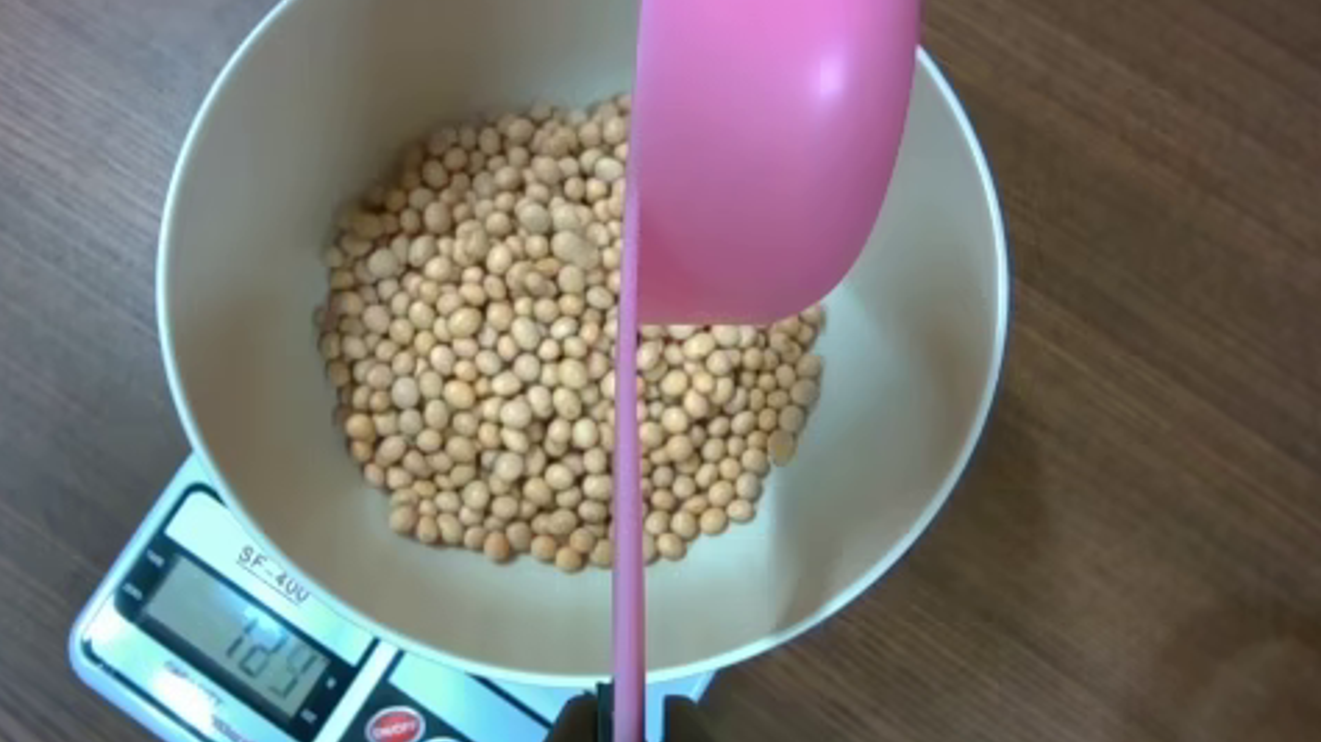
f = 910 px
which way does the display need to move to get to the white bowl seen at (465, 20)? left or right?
right
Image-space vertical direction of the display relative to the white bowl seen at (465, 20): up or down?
down
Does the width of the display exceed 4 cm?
no
